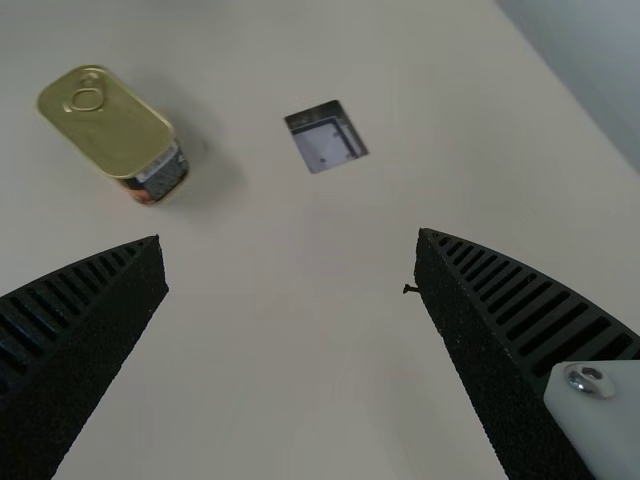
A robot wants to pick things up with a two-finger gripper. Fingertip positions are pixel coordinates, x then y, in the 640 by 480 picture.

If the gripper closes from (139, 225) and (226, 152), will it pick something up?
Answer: No

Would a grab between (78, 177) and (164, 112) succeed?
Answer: Yes

